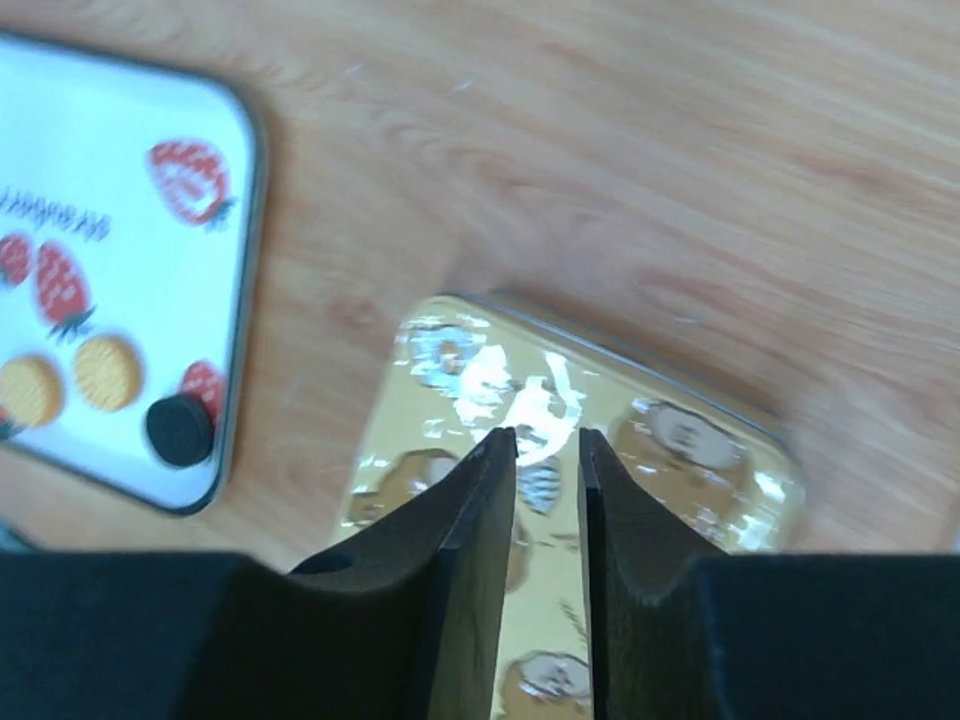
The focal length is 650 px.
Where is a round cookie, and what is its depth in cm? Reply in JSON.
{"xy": [107, 368], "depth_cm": 40.7}
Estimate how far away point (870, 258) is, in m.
0.286
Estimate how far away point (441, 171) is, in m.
0.339
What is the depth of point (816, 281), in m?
0.294
